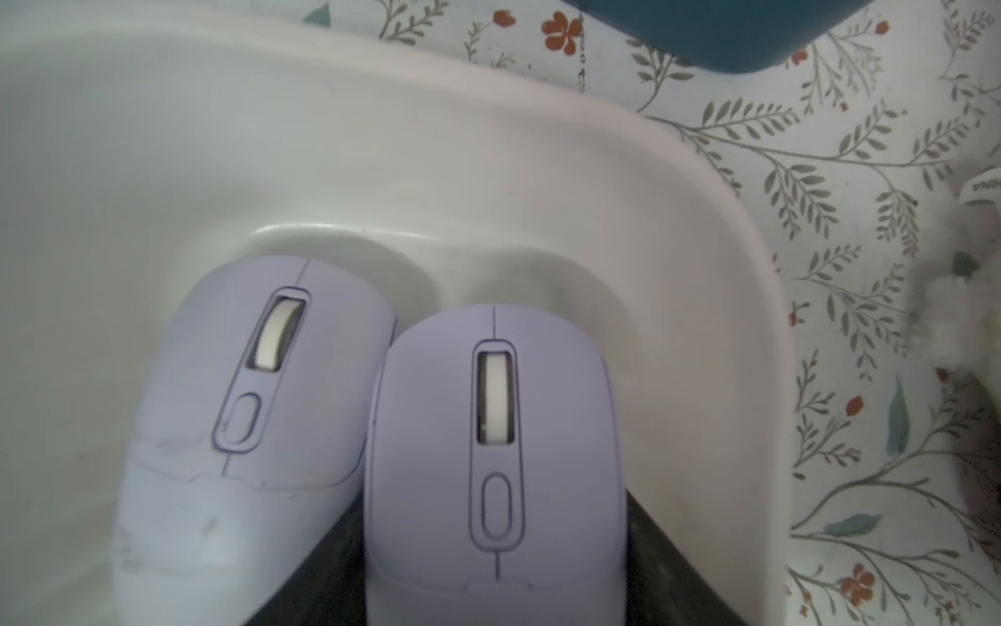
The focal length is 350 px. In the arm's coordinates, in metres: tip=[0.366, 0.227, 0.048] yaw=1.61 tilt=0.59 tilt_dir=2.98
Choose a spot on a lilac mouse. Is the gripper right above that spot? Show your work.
Lilac mouse: at (487, 434)
Going straight down, the gripper lands at: (498, 507)
Error right in the image ≈ -0.005 m
Error up in the image ≈ 0.022 m
Image right, in the arm's axes = (cos(yaw), sin(yaw)) = (cos(1.61), sin(1.61)) = (-0.039, 0.999)
Image up, in the arm's axes = (-sin(yaw), cos(yaw)) = (-0.999, -0.039)
Move = error right × image right + error up × image up = -0.005 × (-0.039, 0.999) + 0.022 × (-0.999, -0.039) = (-0.022, -0.006) m
Target = tip + move = (0.366, 0.227) + (-0.022, -0.006) = (0.344, 0.221) m
Length of the move = √((-0.022)² + (-0.006)²) = 0.023 m
Lined up (within 0.02 m)? 0.023 ≥ 0.02, so no
